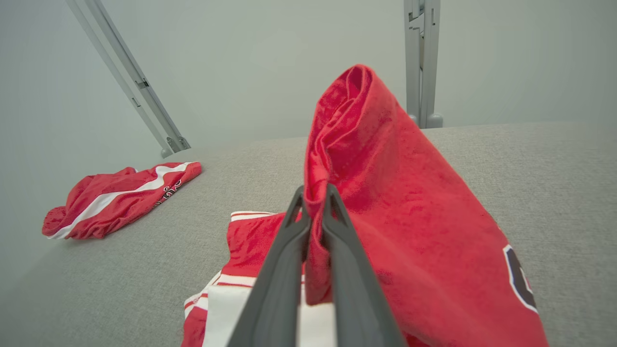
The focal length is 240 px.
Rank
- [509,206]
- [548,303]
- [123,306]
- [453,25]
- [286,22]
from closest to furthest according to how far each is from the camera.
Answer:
[548,303], [509,206], [123,306], [453,25], [286,22]

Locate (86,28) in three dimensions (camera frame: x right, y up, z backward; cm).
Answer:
(-72.0, 46.7, -72.5)

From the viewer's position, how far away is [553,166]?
0.824 ft

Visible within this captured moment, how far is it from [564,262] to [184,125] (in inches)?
46.29

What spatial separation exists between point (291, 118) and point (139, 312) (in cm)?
69.5

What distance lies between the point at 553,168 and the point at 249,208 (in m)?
0.35

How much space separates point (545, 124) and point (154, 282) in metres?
0.55

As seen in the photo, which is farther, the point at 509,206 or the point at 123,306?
the point at 123,306

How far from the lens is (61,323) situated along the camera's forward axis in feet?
0.85

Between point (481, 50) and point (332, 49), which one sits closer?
point (481, 50)

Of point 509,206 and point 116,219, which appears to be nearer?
point 509,206

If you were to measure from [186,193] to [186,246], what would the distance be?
0.423 ft

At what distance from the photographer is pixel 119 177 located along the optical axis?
444 millimetres

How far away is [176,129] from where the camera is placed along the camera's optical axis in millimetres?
1073

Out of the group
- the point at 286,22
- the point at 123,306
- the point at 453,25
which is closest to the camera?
the point at 123,306

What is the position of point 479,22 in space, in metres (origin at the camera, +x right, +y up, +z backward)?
(0.380, 0.333, -0.512)

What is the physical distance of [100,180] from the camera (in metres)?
0.43

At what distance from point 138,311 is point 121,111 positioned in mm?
839

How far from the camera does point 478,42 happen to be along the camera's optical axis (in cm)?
53.2

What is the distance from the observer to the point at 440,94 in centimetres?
63.1

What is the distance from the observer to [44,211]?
624 mm

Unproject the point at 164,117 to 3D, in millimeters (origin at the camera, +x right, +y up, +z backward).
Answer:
(-631, 241, -1032)

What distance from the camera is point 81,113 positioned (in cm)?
71.2
